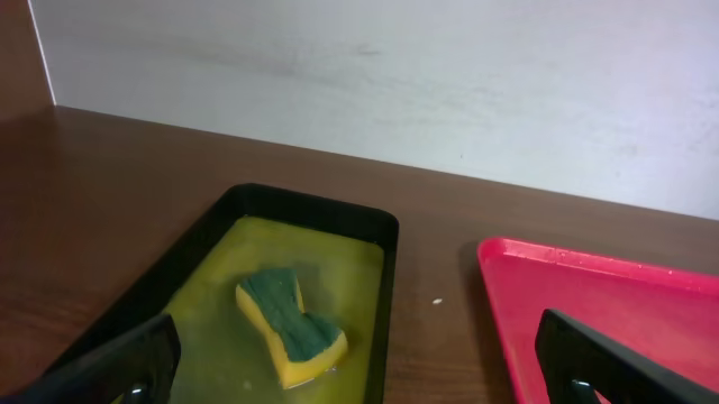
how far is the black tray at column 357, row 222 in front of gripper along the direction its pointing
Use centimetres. 28.5 cm
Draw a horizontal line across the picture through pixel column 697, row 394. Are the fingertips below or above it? above
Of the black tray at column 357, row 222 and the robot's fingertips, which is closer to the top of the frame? the black tray at column 357, row 222
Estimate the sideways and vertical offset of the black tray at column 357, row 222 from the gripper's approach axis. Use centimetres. left 0.2 cm; down 12.7 cm
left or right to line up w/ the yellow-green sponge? left
